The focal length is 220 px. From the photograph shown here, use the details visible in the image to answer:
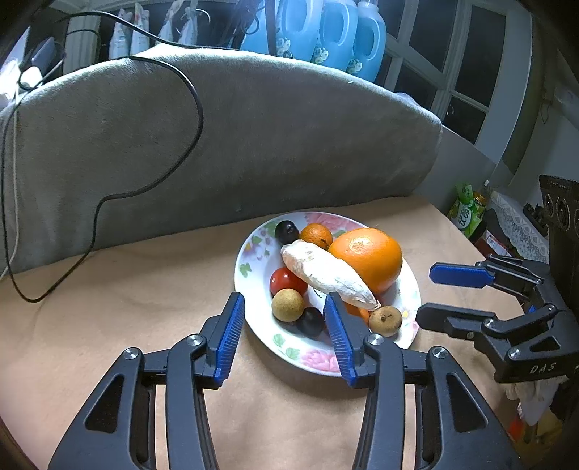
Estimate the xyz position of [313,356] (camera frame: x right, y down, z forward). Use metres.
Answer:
(0.020, 0.083, 0.145)

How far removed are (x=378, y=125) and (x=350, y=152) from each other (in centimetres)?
5.7

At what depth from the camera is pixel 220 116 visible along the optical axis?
17.0cm

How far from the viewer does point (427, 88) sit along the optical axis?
3.681 feet

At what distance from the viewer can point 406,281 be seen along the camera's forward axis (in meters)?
0.208

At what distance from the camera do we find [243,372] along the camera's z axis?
0.484 ft

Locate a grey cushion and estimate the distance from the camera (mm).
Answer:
[253, 145], 207 mm

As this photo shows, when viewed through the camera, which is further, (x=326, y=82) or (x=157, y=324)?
(x=326, y=82)

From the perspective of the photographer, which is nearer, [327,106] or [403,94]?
[327,106]

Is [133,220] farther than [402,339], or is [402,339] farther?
[133,220]

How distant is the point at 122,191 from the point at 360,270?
0.230m

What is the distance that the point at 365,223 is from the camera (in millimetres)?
310

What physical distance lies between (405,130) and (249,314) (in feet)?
1.078

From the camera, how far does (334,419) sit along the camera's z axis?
0.127 meters

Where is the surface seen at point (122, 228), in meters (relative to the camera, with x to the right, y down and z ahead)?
(-0.175, -0.013, 0.194)

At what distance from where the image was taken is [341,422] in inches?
4.91

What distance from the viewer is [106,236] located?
187 mm

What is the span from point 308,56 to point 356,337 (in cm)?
52.1
